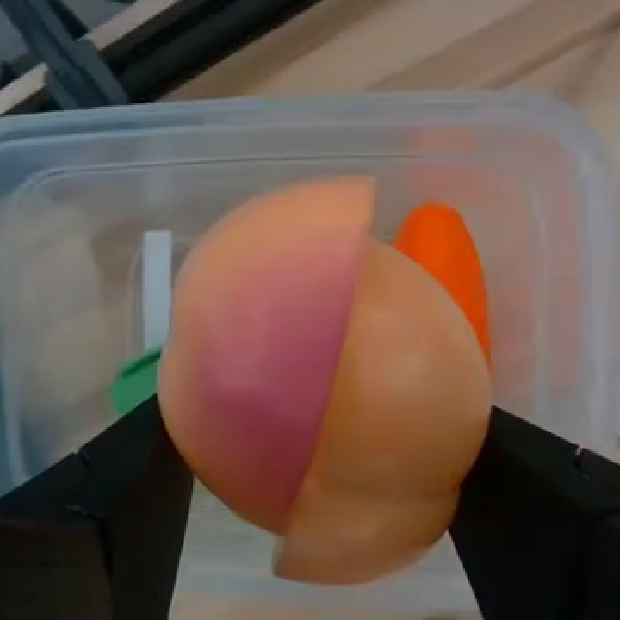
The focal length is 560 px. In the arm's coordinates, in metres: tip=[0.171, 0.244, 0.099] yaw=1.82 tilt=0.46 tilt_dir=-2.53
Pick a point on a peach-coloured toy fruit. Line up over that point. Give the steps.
Peach-coloured toy fruit: at (322, 381)
Spot straight below the gripper: (311, 412)
Error right in the picture ≈ 0.005 m
Error up in the picture ≈ 0.007 m
Picture right, in the arm's axes = (cos(yaw), sin(yaw)) = (cos(1.82), sin(1.82)) = (-0.247, 0.969)
Picture up, in the arm's axes = (-sin(yaw), cos(yaw)) = (-0.969, -0.247)
Move = error right × picture right + error up × picture up = 0.005 × (-0.247, 0.969) + 0.007 × (-0.969, -0.247) = (-0.008, 0.003) m
Target = tip + move = (0.171, 0.244) + (-0.008, 0.003) = (0.163, 0.247) m
Length of the move = √((-0.008)² + 0.003²) = 0.009 m
Lined up to begin with (within 0.02 m)? 0.009 < 0.02, so yes
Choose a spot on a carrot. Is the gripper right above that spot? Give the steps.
Carrot: at (434, 240)
Spot straight below the gripper: (311, 412)
Error right in the picture ≈ 0.034 m
Error up in the picture ≈ 0.050 m
Picture right, in the arm's axes = (cos(yaw), sin(yaw)) = (cos(1.82), sin(1.82)) = (-0.247, 0.969)
Picture up, in the arm's axes = (-sin(yaw), cos(yaw)) = (-0.969, -0.247)
Move = error right × picture right + error up × picture up = 0.034 × (-0.247, 0.969) + 0.050 × (-0.969, -0.247) = (-0.057, 0.021) m
Target = tip + move = (0.171, 0.244) + (-0.057, 0.021) = (0.114, 0.265) m
Length of the move = √((-0.057)² + 0.021²) = 0.061 m
Lined up (within 0.02 m)? 0.061 ≥ 0.02, so no
